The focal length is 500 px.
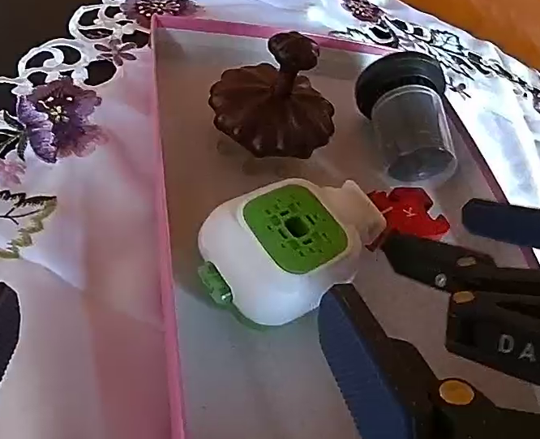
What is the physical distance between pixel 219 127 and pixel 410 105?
3.81 inches

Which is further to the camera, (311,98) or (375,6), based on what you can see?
(375,6)

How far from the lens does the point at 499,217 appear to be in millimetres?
222

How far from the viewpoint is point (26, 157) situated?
0.693 feet

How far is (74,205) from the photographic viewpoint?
0.204 m

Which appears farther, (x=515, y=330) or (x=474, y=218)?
(x=474, y=218)

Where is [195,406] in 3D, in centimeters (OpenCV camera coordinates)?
(-2.4, 6.7, 16.9)

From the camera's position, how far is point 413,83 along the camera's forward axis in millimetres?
247

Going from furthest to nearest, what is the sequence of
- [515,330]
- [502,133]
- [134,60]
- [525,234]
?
[502,133], [134,60], [525,234], [515,330]

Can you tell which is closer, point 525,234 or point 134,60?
point 525,234

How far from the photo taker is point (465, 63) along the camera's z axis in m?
0.423

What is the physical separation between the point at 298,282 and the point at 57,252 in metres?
0.097

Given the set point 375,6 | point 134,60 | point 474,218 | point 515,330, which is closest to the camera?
point 515,330

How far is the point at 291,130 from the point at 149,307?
104mm

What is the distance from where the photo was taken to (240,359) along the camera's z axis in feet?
0.611

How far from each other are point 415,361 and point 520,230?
0.502 ft

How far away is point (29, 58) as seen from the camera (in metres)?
0.254

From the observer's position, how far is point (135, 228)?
20.8 cm

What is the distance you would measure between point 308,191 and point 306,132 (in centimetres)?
5.0

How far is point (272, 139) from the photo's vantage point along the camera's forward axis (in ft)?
0.741

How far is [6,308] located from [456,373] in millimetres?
193

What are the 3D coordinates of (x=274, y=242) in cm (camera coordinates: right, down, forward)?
(0.2, 0.8, 17.3)

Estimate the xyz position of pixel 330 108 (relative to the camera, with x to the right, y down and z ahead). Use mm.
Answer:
(32, -55, 249)
